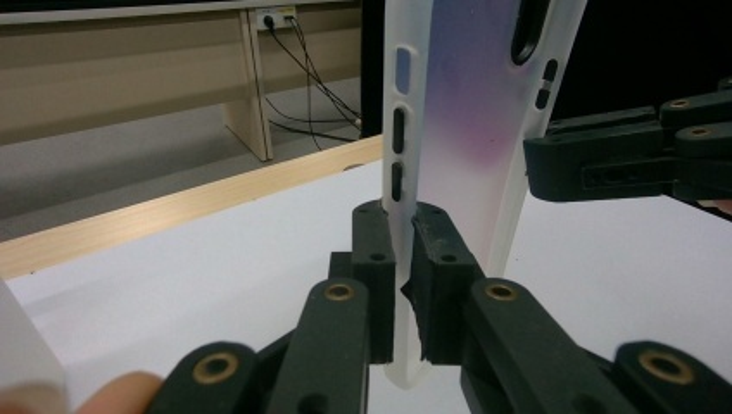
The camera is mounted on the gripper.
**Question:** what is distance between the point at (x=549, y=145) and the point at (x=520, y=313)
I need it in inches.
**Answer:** Estimated: 2.8 inches.

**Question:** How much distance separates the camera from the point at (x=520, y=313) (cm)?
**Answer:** That's 6.2 centimetres.

